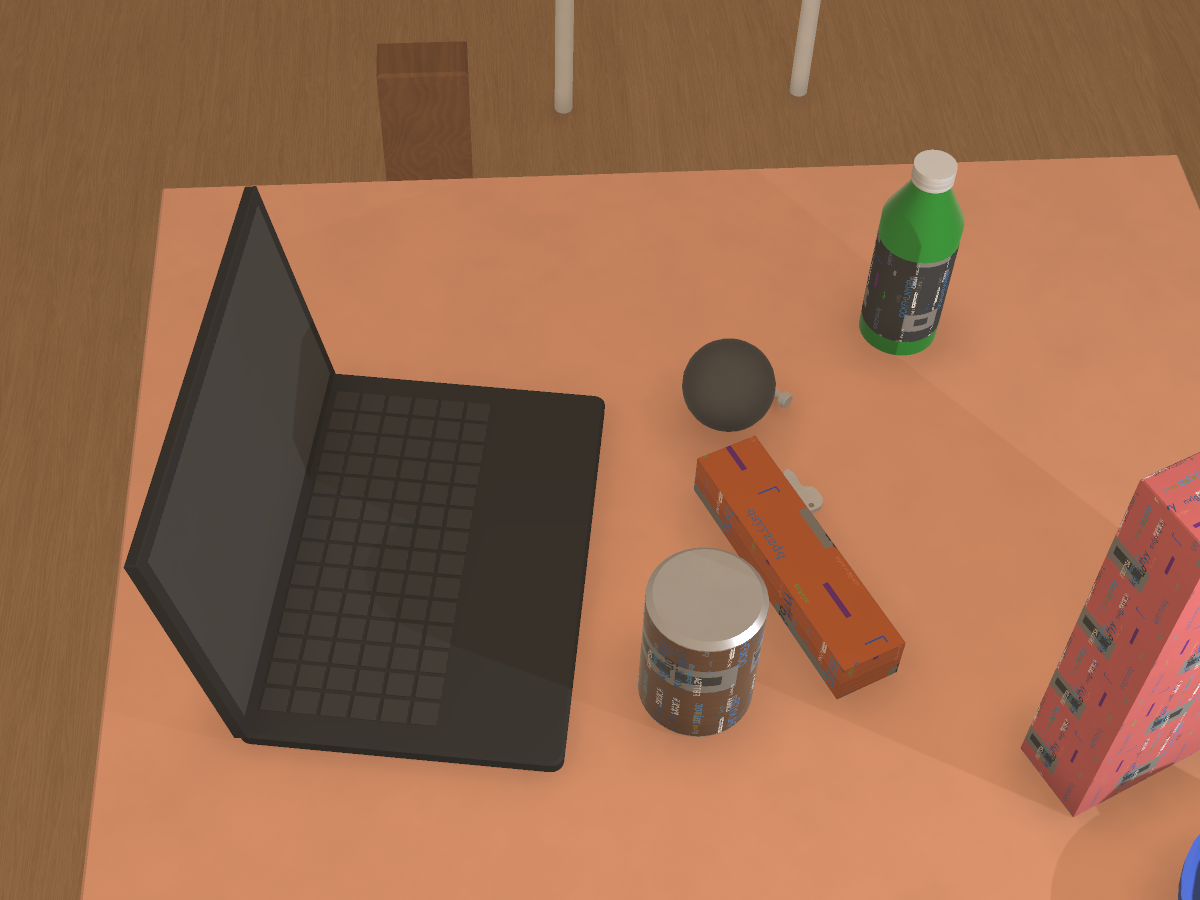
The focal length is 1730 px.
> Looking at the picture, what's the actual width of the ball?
~6.5 cm
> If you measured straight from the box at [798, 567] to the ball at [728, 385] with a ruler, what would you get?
~14.5 cm
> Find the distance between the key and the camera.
~121.1 cm
